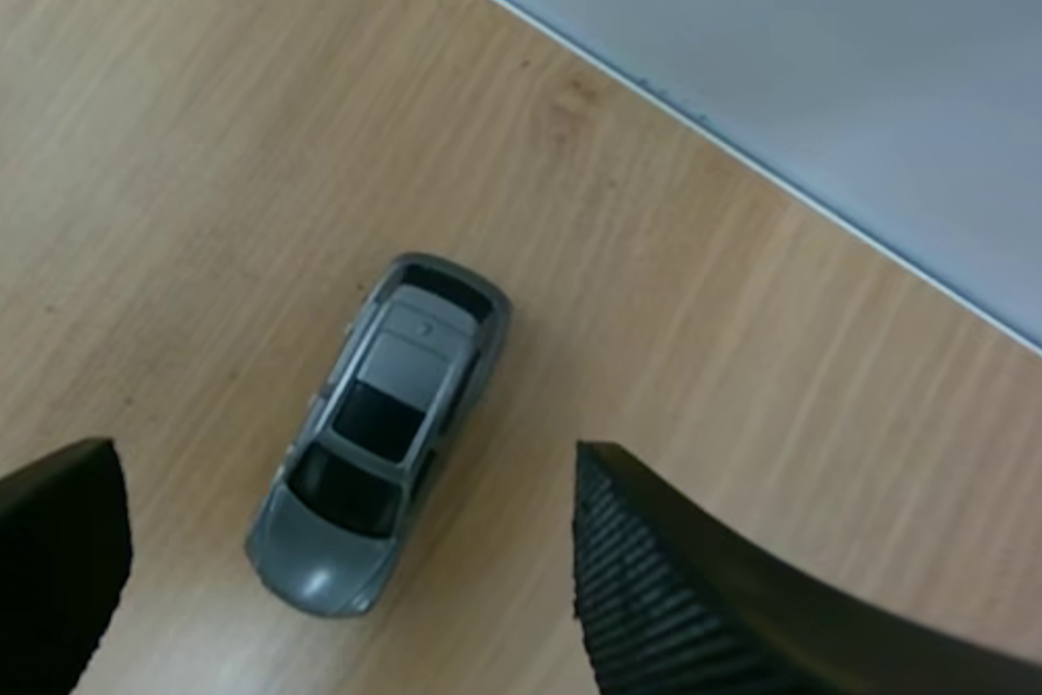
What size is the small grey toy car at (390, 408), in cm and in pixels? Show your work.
Actual size: about 6.5 cm
Edges: (294, 603), (460, 268)
Size in pixels = sqrt((460 - 294)^2 + (603 - 268)^2) = 374 px
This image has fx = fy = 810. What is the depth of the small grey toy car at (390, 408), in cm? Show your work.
Distance = focal length * actual size / size in pixels = 810 * 6.5 / 374 = 14.1 cm
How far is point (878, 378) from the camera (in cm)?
16.0
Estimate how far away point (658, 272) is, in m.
0.16
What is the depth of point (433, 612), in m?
0.15
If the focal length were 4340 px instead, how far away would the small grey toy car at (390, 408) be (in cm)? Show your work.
Distance = focal length * actual size / size in pixels = 4340 * 6.5 / 374 = 75.4 cm
